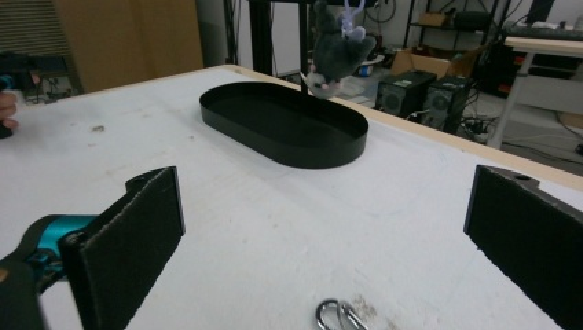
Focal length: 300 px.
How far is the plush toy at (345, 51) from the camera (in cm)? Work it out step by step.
True size ~ 7.1 cm
Edges: (314, 48), (368, 54)
Size in pixels = sqrt((368 - 314)**2 + (54 - 48)**2) = 54 px
Distance = focal length * true size / size in pixels = 300 * 7.1 / 54 = 39.4 cm
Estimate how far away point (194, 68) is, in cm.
216.4
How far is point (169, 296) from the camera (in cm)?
22.2
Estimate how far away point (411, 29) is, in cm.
298.2
